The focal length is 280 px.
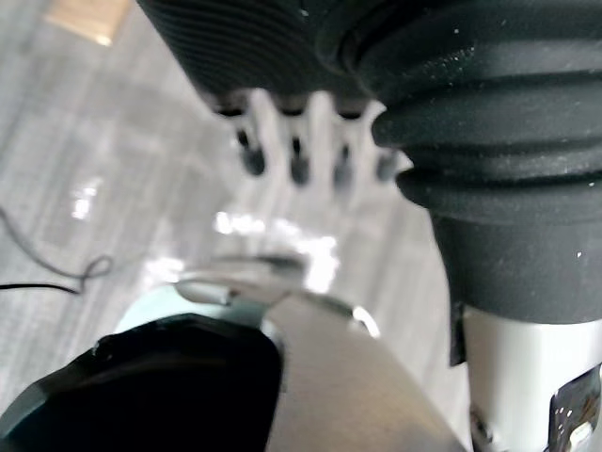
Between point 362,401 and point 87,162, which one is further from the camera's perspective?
point 87,162

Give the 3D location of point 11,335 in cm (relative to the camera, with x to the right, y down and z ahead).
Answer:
(-54.6, 18.2, 51.1)

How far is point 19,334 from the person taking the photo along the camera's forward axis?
1.685ft

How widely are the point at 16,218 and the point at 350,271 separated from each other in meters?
0.639

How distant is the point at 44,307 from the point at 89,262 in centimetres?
11.0

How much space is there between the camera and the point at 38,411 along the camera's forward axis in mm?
114

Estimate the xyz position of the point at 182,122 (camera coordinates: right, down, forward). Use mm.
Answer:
(-257, -222, 565)

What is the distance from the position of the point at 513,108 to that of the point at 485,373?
0.064 metres

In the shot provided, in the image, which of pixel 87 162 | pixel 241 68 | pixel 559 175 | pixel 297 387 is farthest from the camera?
pixel 87 162

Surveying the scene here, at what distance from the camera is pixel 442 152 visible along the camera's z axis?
59 millimetres

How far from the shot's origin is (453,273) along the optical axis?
7.2cm

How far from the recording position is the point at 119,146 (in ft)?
1.806

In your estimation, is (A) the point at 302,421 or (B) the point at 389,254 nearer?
(A) the point at 302,421

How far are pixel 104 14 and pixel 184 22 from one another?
701 mm

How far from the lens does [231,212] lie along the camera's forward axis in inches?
22.81

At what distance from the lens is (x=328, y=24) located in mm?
61

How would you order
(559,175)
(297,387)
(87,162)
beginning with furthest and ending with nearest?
(87,162), (297,387), (559,175)

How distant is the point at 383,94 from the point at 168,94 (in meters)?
0.627

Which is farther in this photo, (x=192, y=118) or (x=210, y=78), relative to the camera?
(x=192, y=118)

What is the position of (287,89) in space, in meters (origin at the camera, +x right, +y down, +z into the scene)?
(-0.008, -0.047, 0.092)

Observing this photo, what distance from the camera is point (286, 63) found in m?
0.080

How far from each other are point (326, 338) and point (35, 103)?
71.1 centimetres

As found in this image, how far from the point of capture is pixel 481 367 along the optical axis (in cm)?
7.5
